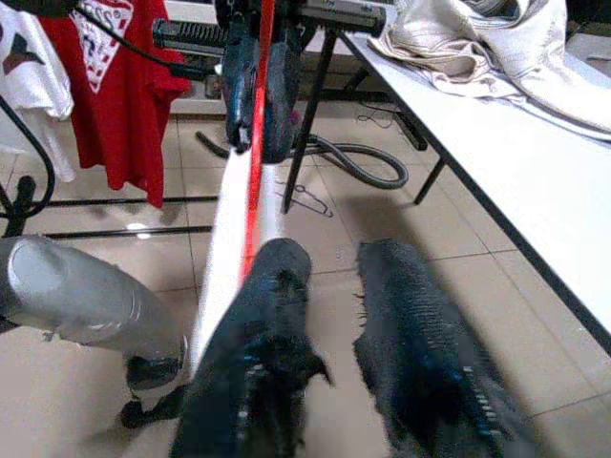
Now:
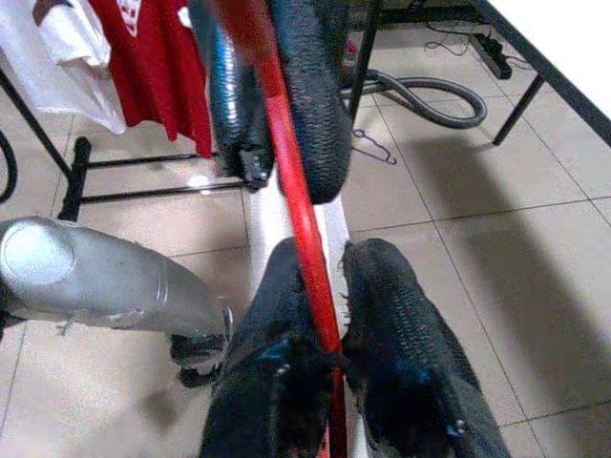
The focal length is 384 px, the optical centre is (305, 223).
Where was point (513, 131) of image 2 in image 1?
[429, 193]
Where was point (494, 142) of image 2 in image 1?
[414, 202]
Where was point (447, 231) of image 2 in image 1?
hidden
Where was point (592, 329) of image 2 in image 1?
[496, 362]
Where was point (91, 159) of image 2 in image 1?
[34, 198]
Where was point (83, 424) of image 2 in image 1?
out of view
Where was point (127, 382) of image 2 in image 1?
[60, 426]
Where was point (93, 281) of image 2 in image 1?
[80, 294]
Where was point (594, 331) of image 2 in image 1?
[498, 363]
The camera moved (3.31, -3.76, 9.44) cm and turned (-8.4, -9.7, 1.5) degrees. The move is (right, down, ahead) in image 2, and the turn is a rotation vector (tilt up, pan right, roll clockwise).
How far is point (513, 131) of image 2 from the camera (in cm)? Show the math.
In image 1: (429, 193)
Lens distortion: small
Corrected for the turn = (429, 193) rotated by (8.4, 9.7, -1.5) degrees = (508, 126)
Disparity in x = 508 - 513 = -5 px, too small to triangulate
Depth by eye ≈ 137.2 cm
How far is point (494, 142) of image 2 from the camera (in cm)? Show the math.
In image 1: (414, 202)
Lens distortion: small
Corrected for the turn = (414, 202) rotated by (8.4, 9.7, -1.5) degrees = (490, 137)
Disparity in y = 137 - 142 = -5 px, too small to triangulate
Depth by eye ≈ 134.5 cm
